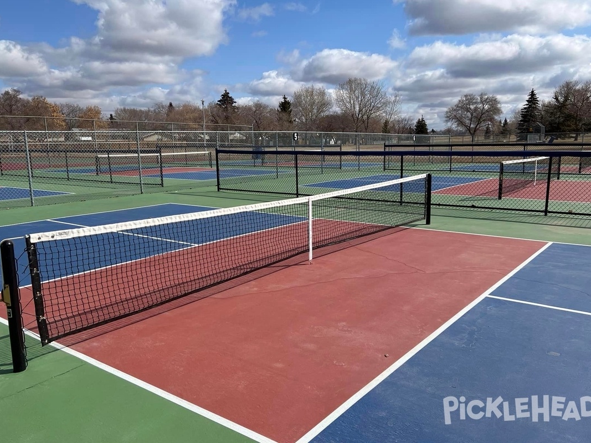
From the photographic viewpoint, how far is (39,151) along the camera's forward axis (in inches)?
1372

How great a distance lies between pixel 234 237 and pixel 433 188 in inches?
492

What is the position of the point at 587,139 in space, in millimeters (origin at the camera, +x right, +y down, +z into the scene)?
(39066, -10987, 58900)

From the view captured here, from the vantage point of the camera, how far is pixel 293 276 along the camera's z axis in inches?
311

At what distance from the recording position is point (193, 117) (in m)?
78.1

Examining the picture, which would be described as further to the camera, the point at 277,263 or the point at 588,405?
the point at 277,263

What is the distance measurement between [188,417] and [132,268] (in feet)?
16.9

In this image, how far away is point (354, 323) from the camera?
5.84m

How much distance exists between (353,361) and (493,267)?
4.52 meters

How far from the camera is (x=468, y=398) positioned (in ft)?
13.4

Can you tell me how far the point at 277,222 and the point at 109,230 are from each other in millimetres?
7279

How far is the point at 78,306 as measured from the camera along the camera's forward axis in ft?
21.9

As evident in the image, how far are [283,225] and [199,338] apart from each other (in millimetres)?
6984

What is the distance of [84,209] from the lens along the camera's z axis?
15491 millimetres

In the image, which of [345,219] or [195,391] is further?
[345,219]

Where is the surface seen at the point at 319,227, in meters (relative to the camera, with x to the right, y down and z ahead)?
(0.65, 0.17, 11.92)

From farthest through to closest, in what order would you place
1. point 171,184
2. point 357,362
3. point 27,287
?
point 171,184
point 27,287
point 357,362

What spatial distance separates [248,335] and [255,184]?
55.7 ft

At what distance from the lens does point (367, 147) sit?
4664 centimetres

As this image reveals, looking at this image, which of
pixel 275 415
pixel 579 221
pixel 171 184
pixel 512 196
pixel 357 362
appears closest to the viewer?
pixel 275 415

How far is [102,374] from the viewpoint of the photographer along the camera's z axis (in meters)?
4.73

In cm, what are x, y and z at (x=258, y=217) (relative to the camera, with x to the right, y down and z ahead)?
(-113, -13, 1376)

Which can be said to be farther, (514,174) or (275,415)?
(514,174)
